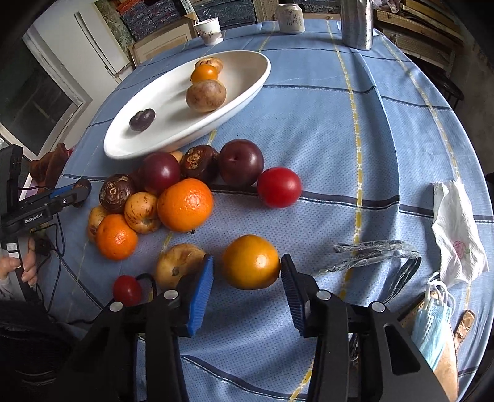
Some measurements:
### From the camera's view, a person staring at the red fruit @ (278, 185) hears 'look at the smooth orange @ (186, 204)'. Which way do they turn, right or left?
left

### Suppose a robot must pull the dark chestnut @ (119, 187), not push it, so it lines up with the image centre. Which side of the dark chestnut @ (119, 187) should the gripper hold, right or left?
right

### Sweeping sideways from the photo's centre, which direction gets you to the dark chestnut @ (119, 187) before you hit the edge, right or left?
left

